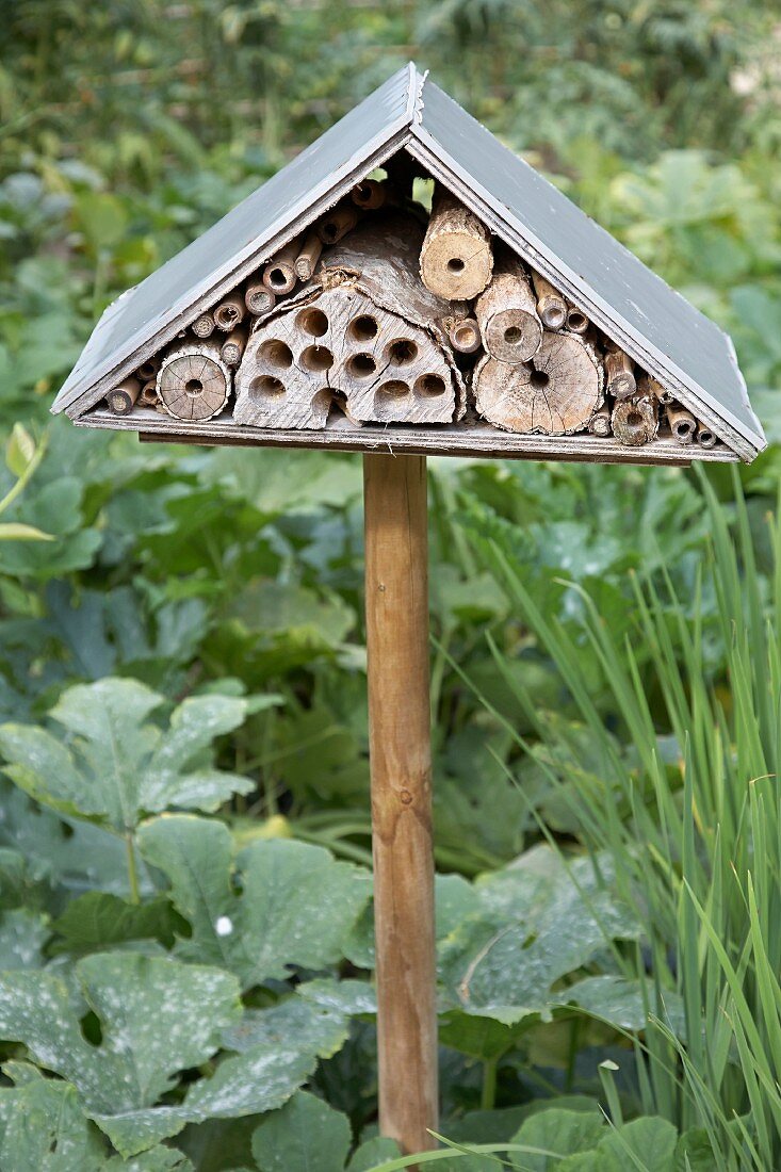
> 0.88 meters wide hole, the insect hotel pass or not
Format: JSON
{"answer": true}
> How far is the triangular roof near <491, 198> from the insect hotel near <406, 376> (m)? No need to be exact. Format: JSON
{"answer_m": 0.2}
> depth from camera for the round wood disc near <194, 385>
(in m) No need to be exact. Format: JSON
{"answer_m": 1.8}
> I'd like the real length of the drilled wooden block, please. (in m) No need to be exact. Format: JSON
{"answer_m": 0.2}
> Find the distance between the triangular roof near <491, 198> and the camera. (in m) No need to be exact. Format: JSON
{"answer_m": 1.7}
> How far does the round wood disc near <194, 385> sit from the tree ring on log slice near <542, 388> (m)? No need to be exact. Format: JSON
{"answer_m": 0.3}
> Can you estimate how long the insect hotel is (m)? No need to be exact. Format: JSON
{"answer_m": 1.0}
